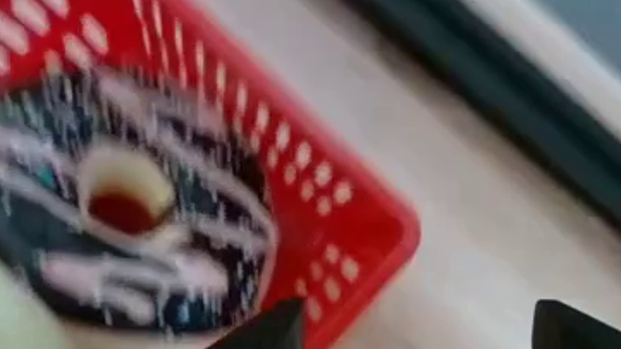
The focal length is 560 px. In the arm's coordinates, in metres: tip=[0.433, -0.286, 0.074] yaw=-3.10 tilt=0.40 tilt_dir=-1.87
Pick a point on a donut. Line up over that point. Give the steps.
Donut: pixel (114, 224)
Spot straight below the gripper: (367, 288)
Gap right in the picture ≈ -0.065 m
Gap up in the picture ≈ 0.019 m
Picture right, in the arm's axes = (cos(yaw), sin(yaw)) = (cos(-3.10), sin(-3.10)) = (-0.999, -0.042)
Picture up, in the arm's axes = (-sin(yaw), cos(yaw)) = (0.042, -0.999)
Move = gap right × picture right + gap up × picture up = -0.065 × (-0.999, -0.042) + 0.019 × (0.042, -0.999) = (0.066, -0.016) m
Target = tip + move = (0.433, -0.286) + (0.066, -0.016) = (0.499, -0.302) m
Distance to move = √(0.066² + (-0.016)²) = 0.068 m
Lined up to begin with (within 0.02 m)? 0.068 ≥ 0.02, so no
